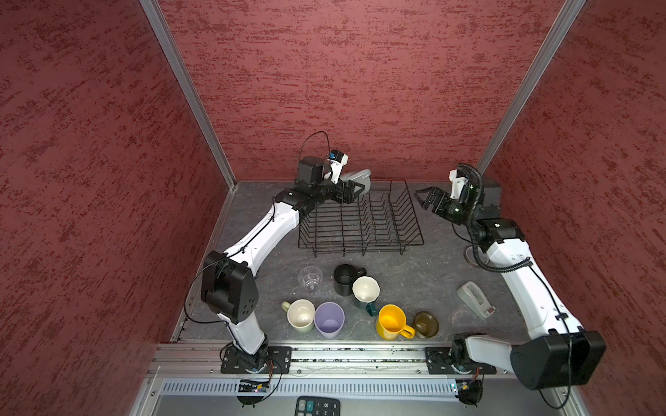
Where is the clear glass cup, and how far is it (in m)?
(310, 279), 0.915 m
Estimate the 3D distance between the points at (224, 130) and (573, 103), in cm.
121.1
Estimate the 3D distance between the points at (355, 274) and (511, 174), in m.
0.755
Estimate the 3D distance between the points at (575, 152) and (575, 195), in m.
0.126
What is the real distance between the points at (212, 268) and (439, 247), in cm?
84.9
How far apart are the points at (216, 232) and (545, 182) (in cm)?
127.3
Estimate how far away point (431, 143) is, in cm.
109.8
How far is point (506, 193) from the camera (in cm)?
102.9
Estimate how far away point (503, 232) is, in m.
0.534
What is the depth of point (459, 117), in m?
1.001
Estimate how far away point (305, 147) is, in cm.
111.5
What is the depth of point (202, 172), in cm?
101.3
